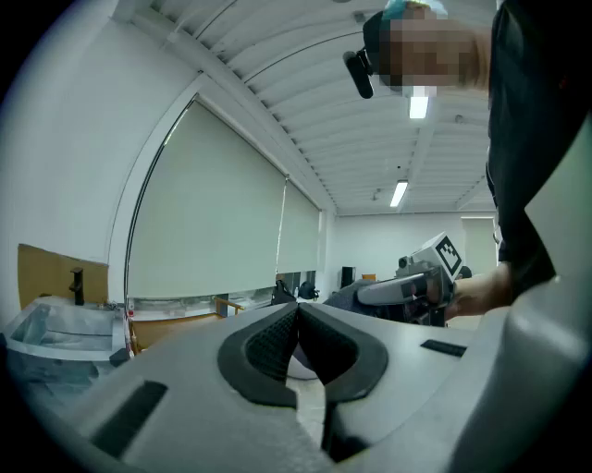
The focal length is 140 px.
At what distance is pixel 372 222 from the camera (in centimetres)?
409.2

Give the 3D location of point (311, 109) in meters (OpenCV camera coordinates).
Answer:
(0.199, -1.760, 1.551)

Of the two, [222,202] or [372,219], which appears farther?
[372,219]

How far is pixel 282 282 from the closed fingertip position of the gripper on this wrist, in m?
2.244

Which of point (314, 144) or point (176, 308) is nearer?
point (176, 308)

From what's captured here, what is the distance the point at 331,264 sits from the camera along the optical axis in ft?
13.263

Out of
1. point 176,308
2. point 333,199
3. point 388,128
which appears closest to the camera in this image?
point 176,308

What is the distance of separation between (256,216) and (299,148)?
5.213 feet

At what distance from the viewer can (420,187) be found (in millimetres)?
2622

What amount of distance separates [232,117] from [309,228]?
2495 millimetres

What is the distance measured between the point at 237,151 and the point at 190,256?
4.388 feet

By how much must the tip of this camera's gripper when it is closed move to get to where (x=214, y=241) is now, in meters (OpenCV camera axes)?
(-0.806, 0.004, 1.125)

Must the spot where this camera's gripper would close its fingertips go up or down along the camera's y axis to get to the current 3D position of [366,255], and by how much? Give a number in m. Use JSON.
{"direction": "down", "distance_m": 0.536}

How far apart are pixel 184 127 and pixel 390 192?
13.670ft

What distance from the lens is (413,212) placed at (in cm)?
359.5

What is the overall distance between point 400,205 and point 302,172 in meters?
3.072

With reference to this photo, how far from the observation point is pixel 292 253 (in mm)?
2453

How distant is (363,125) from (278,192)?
1.685 meters

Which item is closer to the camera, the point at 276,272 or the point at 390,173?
the point at 276,272

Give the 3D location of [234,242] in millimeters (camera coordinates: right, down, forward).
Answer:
(-676, 75, 1440)

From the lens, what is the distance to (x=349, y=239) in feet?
13.809

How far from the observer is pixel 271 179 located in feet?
6.853

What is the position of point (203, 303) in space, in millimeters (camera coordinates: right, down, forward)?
(-1046, 766, 1316)

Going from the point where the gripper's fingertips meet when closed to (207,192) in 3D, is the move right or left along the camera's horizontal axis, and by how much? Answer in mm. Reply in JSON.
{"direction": "left", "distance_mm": 872}

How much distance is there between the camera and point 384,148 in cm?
195.8

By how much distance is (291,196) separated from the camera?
2594 mm

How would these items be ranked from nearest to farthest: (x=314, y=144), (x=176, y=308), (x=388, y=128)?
1. (x=176, y=308)
2. (x=388, y=128)
3. (x=314, y=144)
